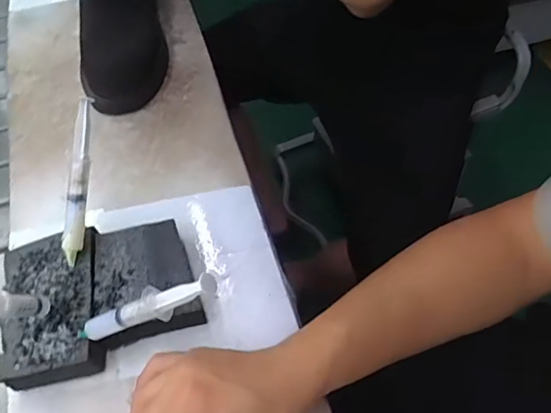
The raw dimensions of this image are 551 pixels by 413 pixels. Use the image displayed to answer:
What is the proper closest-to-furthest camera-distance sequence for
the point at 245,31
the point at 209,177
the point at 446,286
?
the point at 446,286
the point at 209,177
the point at 245,31

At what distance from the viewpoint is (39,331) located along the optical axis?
1.350 ft

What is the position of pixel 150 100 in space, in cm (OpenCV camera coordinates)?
(-15.0, -12.7, 59.4)

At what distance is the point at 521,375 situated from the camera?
20.60 inches

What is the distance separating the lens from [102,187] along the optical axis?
51.2cm

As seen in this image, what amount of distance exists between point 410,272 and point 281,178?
0.993 meters

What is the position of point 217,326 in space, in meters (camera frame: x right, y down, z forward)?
(-0.052, 0.107, 0.440)

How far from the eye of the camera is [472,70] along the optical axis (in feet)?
3.234

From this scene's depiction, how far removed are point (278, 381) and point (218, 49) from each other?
2.453 ft

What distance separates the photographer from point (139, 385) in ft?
1.249

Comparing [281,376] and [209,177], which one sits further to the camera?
[209,177]

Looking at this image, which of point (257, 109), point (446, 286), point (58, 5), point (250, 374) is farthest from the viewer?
point (257, 109)

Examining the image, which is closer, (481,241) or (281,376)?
(281,376)

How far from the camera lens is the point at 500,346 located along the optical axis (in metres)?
0.533

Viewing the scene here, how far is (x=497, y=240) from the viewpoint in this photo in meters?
0.420

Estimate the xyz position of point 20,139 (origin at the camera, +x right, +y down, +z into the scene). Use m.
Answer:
(-0.295, -0.077, 0.570)

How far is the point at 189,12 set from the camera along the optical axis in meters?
0.704

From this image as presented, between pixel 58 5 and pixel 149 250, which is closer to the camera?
pixel 149 250

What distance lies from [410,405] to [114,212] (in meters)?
0.375

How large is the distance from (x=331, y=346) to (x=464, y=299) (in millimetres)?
128

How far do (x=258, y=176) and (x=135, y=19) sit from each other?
0.767m

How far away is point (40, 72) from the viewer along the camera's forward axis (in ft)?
2.055

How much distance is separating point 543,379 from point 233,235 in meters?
0.358
